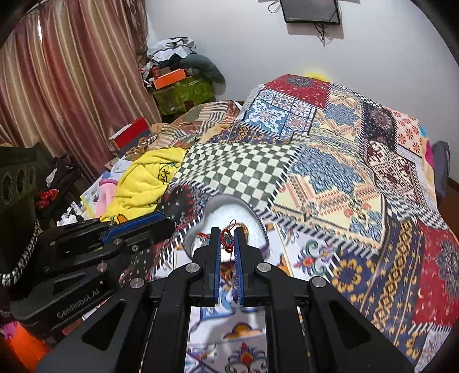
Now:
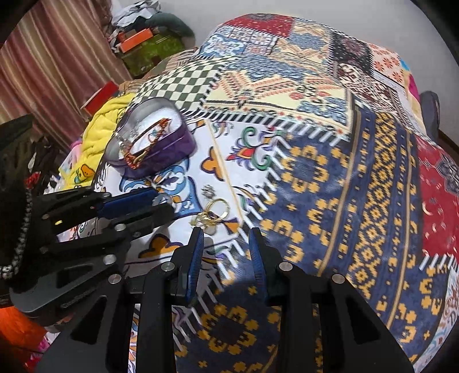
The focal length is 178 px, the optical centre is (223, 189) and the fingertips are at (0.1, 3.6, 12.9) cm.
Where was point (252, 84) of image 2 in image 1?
[316, 197]
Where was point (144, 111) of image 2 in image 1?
[218, 203]
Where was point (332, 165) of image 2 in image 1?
[364, 272]
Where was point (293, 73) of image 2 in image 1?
[345, 183]
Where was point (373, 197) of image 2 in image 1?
[386, 290]
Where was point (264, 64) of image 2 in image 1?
[322, 168]
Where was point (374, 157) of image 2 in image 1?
[392, 263]
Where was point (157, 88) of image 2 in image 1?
[221, 172]
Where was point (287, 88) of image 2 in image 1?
[342, 203]
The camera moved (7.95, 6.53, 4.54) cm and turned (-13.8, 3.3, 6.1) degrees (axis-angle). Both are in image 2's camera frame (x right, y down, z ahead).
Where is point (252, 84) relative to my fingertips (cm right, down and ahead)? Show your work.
In image 1: (316, 197)
Lens distortion: too large to triangulate
Depth ≈ 17.9 cm
Right of the camera ≈ 3.3 cm
Down from the camera ≈ -12.3 cm
From the fingertips = (right, down, depth) - fingertips = (3.3, -12.3, 17.9) - (0.1, 3.6, 12.9) = (3.2, -15.9, 5.0) cm
Between the fingers? no
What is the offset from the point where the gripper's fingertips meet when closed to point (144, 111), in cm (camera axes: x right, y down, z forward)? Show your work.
In image 1: (218, 203)
Lens distortion: too large to triangulate
Depth ≈ 20.0 cm
Right of the camera ≈ -10.4 cm
Down from the camera ≈ -10.3 cm
From the fingertips = (right, down, depth) - fingertips = (-10.4, -10.3, 20.0) - (0.1, 3.6, 12.9) = (-10.5, -13.9, 7.1) cm
Between the fingers? no
